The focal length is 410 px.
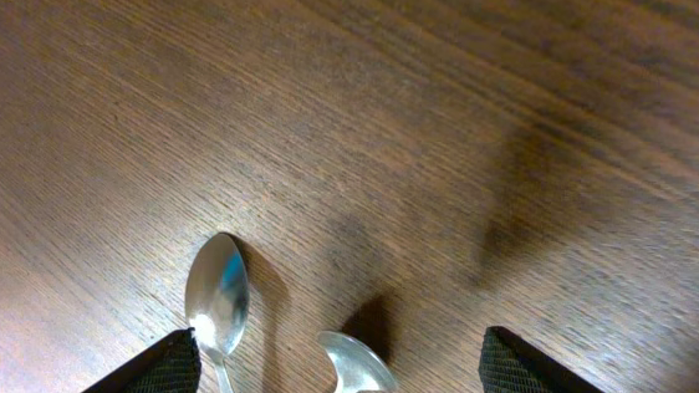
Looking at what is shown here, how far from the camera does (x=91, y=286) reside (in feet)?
0.616

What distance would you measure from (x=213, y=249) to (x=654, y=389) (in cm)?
13.0

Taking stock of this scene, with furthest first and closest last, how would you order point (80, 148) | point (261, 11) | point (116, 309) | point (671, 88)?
point (116, 309) > point (80, 148) > point (261, 11) > point (671, 88)

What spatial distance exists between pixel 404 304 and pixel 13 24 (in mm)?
174

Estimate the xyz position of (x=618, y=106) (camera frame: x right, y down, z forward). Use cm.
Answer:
(5.4, -1.8, 8.2)

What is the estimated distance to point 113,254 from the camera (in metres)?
0.171

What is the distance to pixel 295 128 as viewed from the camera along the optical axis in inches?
4.48

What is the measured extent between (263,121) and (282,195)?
0.075 feet

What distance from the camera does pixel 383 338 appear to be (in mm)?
125

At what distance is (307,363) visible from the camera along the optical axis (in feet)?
0.469

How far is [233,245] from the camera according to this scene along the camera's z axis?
5.35 inches

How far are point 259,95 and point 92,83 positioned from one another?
0.072m

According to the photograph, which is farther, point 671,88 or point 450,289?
point 450,289

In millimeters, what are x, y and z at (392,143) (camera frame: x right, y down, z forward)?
(11, -13, 104)

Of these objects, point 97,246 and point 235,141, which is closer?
point 235,141

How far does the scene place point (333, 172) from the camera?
0.113m

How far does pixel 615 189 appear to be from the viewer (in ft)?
0.284

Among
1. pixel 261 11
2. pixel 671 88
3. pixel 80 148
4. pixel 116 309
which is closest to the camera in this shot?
pixel 671 88

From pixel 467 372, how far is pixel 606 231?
0.183 ft

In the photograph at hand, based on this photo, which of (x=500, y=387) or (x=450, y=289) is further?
(x=450, y=289)

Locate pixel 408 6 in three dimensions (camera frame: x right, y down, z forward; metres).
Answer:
(0.013, -0.043, 0.092)

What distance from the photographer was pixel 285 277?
134mm

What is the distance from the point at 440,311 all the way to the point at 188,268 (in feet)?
0.316
